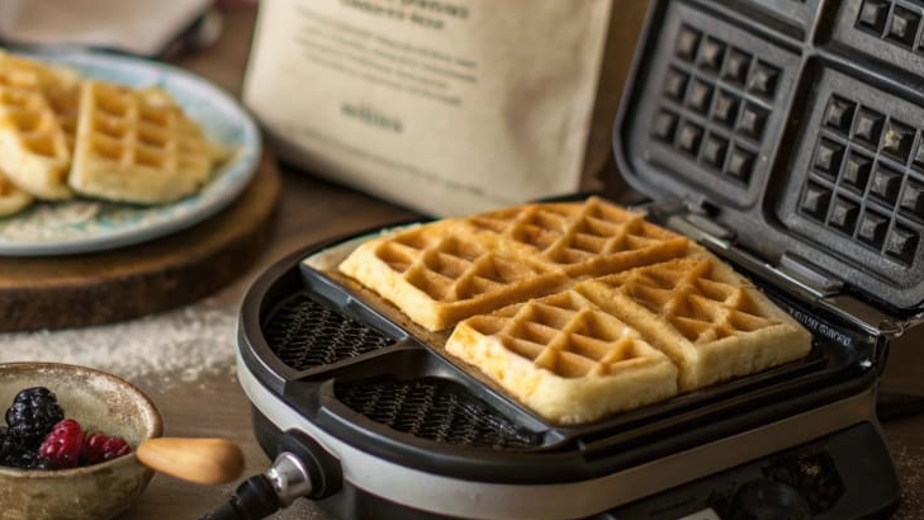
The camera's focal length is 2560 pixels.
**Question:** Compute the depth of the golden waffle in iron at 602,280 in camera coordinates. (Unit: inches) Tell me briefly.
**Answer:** Depth: 43.7 in.

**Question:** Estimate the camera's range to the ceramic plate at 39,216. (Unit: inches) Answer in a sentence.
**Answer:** I'd estimate 49.8 in.

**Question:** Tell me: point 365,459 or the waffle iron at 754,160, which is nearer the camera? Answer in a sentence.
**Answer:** Point 365,459 is nearer the lens.

